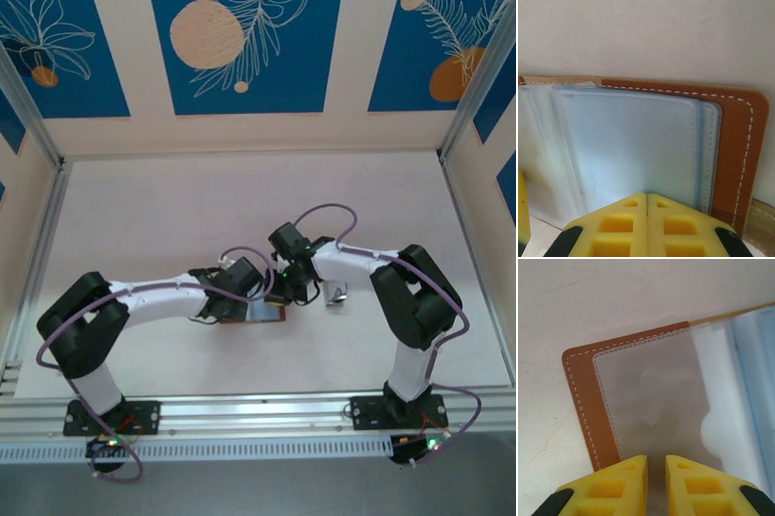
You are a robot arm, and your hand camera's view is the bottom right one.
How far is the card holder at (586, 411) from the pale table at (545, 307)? roughly 5.3 cm
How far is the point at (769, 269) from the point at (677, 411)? roughly 7.9 cm
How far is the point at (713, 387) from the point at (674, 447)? roughly 3.5 cm
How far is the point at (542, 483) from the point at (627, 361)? roughly 7.5 cm
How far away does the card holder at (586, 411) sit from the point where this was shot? It's roughly 10.3 cm from the lens.
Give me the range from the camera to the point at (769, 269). It's 9.6 cm away.
